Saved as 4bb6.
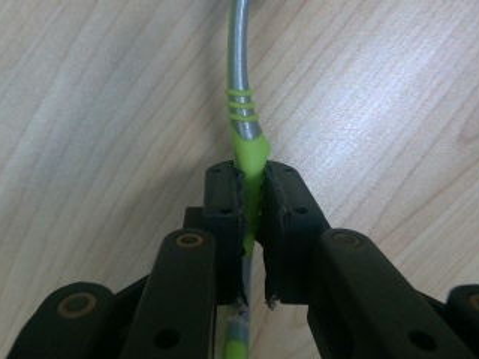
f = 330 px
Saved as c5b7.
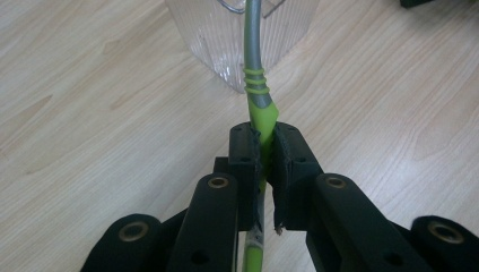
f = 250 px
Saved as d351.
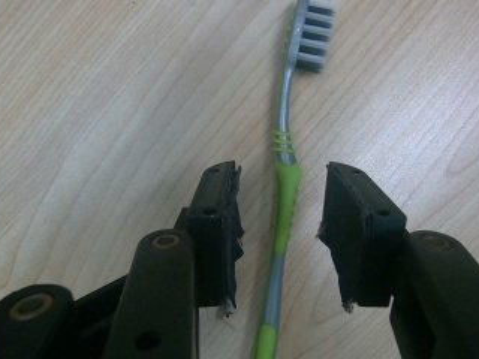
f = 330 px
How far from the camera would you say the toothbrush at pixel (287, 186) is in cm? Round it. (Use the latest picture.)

Approx. 14 centimeters

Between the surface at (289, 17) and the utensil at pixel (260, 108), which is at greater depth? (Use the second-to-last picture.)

The surface at (289, 17)

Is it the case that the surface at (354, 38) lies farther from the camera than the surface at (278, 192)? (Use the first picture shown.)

Yes

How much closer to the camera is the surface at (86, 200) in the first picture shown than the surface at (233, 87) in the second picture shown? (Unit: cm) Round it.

12 centimeters

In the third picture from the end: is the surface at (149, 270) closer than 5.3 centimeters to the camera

No

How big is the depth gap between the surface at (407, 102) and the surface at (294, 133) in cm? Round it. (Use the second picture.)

Approx. 13 centimeters

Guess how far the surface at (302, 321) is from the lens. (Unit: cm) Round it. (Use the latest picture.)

Approx. 15 centimeters

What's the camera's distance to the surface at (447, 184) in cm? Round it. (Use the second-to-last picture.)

Approx. 20 centimeters

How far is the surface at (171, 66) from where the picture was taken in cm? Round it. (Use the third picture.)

Approx. 14 centimeters

